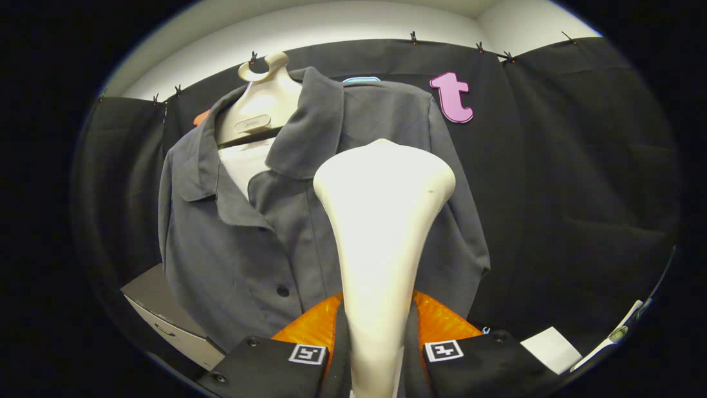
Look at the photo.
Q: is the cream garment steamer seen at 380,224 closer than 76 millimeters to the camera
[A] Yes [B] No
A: [B] No
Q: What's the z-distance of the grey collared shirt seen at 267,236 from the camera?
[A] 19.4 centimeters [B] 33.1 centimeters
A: [A] 19.4 centimeters
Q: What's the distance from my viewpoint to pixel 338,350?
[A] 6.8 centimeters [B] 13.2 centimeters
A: [A] 6.8 centimeters
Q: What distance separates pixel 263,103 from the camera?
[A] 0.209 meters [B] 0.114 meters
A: [A] 0.209 meters
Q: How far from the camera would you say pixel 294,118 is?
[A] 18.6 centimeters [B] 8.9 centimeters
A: [A] 18.6 centimeters
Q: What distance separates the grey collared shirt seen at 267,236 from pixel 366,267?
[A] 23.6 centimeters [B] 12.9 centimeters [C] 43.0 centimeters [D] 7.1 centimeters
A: [B] 12.9 centimeters
